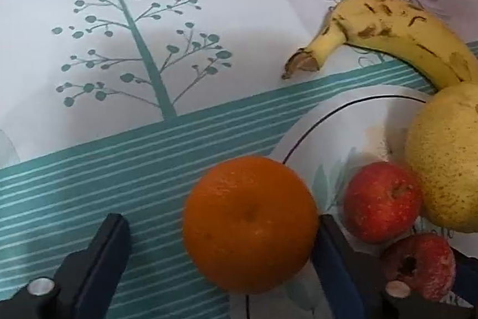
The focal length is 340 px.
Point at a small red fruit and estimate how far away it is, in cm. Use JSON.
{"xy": [384, 198], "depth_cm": 11.6}
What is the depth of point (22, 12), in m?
0.16
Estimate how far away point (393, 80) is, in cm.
17.5
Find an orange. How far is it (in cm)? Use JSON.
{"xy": [249, 215], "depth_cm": 9.8}
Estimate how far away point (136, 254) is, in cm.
12.2
